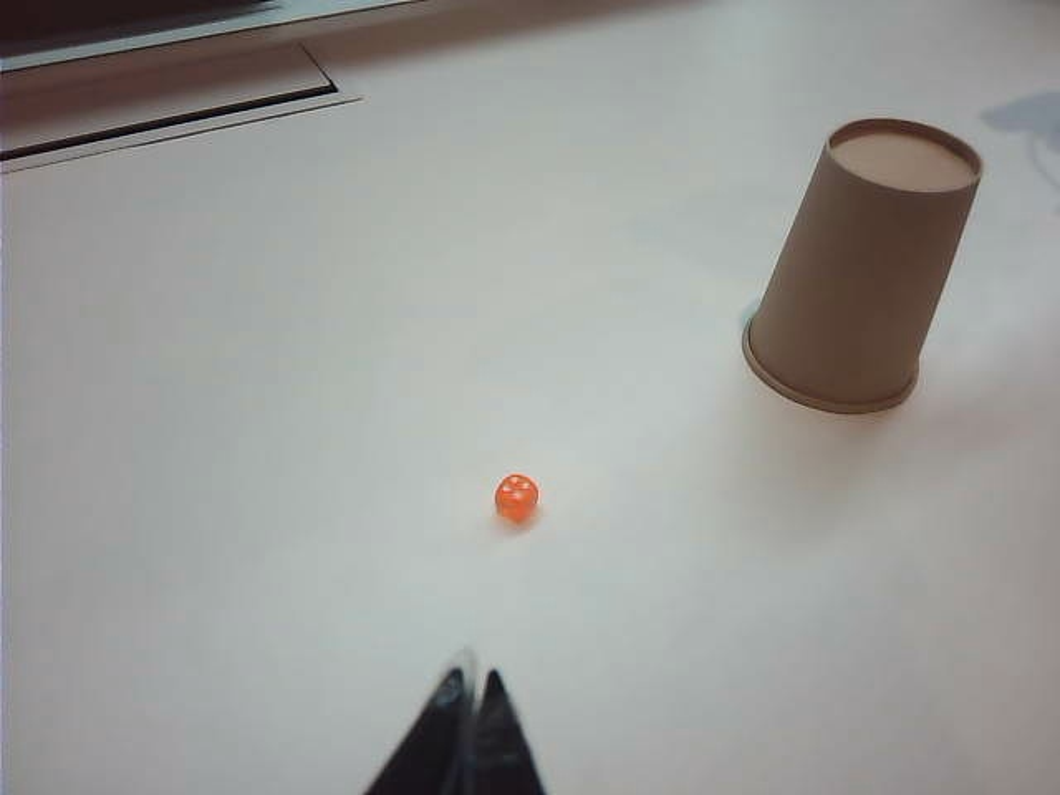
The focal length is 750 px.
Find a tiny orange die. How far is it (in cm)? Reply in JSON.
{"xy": [517, 497], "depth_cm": 25.5}
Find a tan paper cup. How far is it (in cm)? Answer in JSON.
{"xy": [860, 264], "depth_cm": 26.3}
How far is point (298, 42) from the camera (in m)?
0.556
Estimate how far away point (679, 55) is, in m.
0.550
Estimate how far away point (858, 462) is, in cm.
28.2
